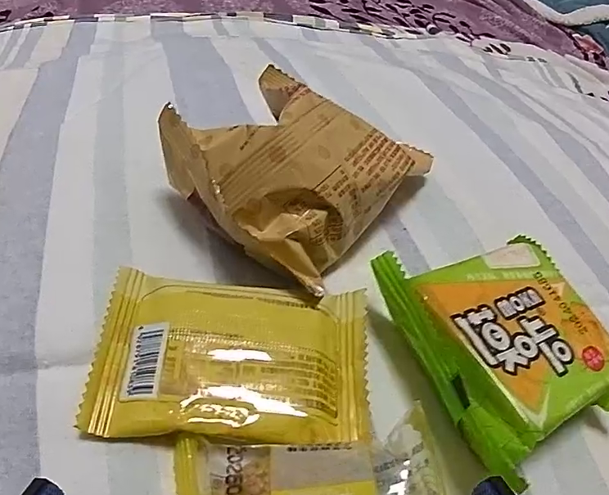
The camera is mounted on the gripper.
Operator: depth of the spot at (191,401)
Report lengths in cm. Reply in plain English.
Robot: Along the camera's viewing axis, the spot at (191,401) is 11.9 centimeters out.
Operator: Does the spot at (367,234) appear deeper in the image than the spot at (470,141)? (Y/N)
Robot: N
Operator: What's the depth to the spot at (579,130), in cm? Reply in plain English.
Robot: The distance from the camera to the spot at (579,130) is 33.9 centimeters.
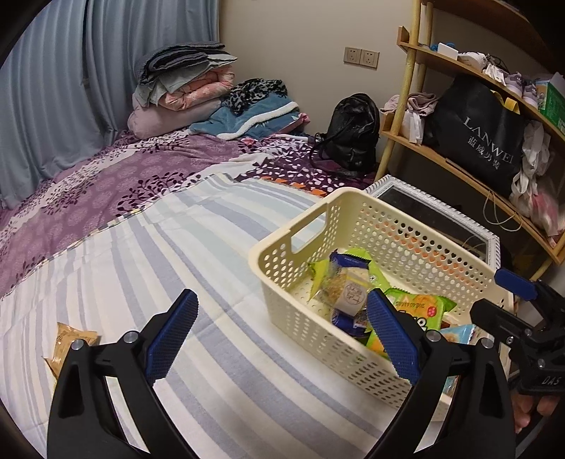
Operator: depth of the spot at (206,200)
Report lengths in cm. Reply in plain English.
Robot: Along the camera's viewing axis, the spot at (206,200) is 49.3 centimeters out.
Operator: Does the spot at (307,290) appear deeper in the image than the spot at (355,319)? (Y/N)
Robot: Y
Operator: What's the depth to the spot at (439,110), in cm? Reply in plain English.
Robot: The distance from the camera to the spot at (439,110) is 45.0 centimeters.
